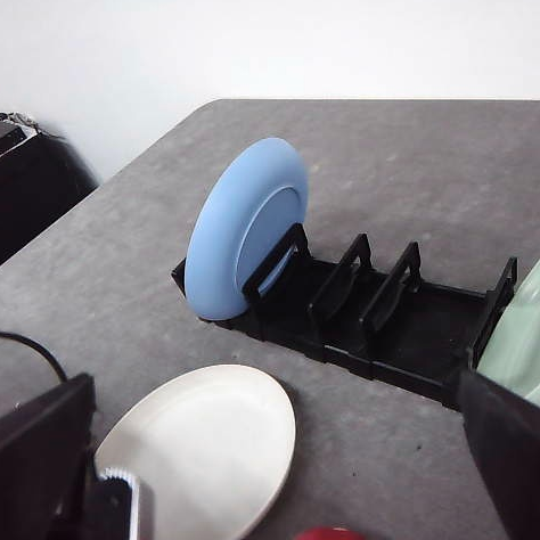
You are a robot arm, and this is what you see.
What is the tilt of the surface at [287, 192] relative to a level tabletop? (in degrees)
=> 70
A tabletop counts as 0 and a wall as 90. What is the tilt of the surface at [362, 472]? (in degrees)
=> 0
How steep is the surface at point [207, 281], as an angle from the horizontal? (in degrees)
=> 84
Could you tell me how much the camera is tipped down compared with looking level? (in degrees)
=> 39
